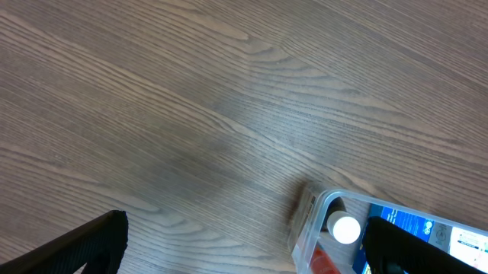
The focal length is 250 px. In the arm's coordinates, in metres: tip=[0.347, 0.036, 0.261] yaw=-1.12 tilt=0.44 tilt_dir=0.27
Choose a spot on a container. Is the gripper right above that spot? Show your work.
Container: pixel (310, 210)
Going straight down, the gripper lands at: (229, 157)
Offset right in the picture ~ 0.097 m
Offset up in the picture ~ -0.057 m
Picture right, in the arm's axes = (cos(yaw), sin(yaw)) = (cos(-1.12), sin(-1.12)) = (0.436, -0.900)
Picture up, in the arm's axes = (-sin(yaw), cos(yaw)) = (0.900, 0.436)
Move = offset right * picture right + offset up * picture up = 0.097 * (0.436, -0.900) + (-0.057) * (0.900, 0.436) = (-0.009, -0.112) m
Target = tip + move = (0.347, 0.036) + (-0.009, -0.112) = (0.338, -0.076) m
Distance to move = sqrt((-0.009)**2 + (-0.112)**2) = 0.112 m
Lined up (within 0.02 m)? 0.112 >= 0.02, so no
